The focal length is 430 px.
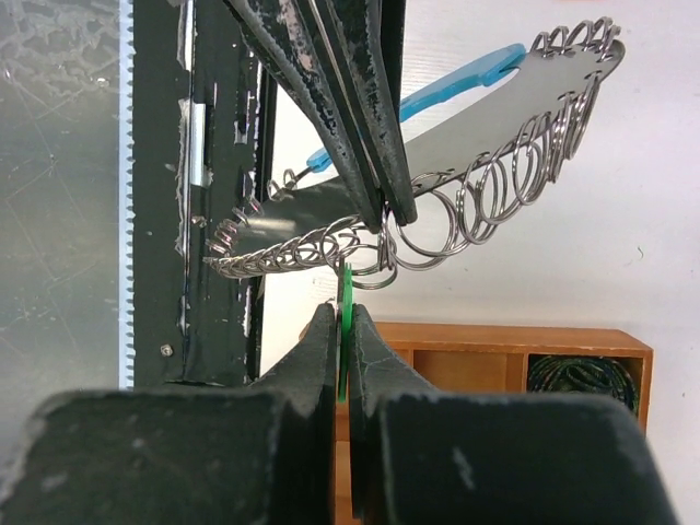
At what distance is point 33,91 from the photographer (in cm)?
37.8

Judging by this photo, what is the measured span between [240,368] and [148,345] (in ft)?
0.299

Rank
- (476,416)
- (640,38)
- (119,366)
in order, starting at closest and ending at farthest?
(476,416), (640,38), (119,366)

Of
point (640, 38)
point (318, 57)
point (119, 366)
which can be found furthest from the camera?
point (119, 366)

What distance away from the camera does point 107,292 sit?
0.399m

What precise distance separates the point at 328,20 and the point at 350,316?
0.076 meters

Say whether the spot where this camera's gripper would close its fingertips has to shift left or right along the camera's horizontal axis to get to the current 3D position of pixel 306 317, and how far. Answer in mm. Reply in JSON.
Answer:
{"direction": "left", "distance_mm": 36}

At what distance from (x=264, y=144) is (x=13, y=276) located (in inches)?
11.00

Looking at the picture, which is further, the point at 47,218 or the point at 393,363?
the point at 47,218

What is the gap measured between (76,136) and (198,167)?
11.9 centimetres

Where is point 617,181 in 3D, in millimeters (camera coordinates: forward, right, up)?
(332, 210, 65)

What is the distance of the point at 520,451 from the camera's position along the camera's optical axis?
0.032 meters

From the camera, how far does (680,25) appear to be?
1.023 feet

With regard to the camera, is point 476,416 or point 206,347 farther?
point 206,347

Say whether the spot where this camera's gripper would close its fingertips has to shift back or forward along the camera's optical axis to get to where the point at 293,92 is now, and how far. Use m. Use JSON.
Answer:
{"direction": "back", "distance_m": 0.060}

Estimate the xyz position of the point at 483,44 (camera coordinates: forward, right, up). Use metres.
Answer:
(0.330, 0.105, 0.171)

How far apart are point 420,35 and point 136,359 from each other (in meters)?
0.382

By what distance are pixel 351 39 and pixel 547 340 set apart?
29.8 centimetres

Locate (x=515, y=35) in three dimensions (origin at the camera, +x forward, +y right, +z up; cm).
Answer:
(32.6, 12.8, 17.6)

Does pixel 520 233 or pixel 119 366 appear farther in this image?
pixel 119 366

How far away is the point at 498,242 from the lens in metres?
0.350

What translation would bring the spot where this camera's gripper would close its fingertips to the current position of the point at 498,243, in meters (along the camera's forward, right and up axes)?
(0.201, 0.124, 0.034)

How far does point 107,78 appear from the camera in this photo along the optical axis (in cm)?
36.9

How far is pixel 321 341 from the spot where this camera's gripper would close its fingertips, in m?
0.044

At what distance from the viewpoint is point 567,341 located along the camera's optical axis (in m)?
0.317

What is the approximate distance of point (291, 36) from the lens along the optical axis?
0.081 meters

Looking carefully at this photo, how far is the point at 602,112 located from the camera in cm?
32.7
